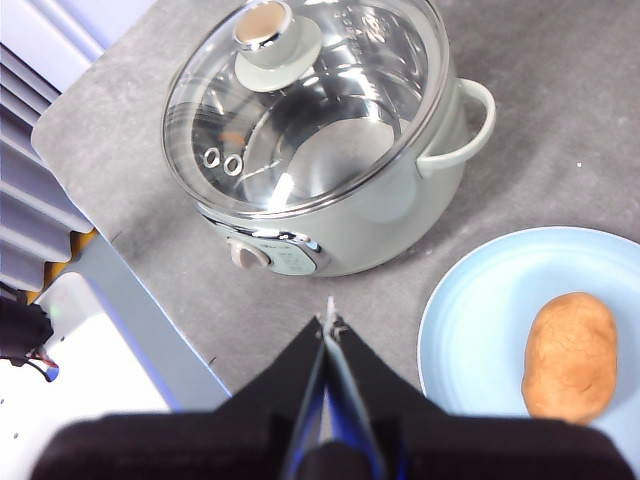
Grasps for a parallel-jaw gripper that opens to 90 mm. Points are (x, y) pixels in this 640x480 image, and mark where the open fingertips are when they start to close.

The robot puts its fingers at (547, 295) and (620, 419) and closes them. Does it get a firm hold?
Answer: Yes

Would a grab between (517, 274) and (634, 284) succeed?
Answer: No

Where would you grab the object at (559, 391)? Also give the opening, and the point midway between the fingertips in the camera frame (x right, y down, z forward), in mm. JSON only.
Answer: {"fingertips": [[508, 345], [631, 368]], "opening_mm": 74, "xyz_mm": [162, 80, 307]}

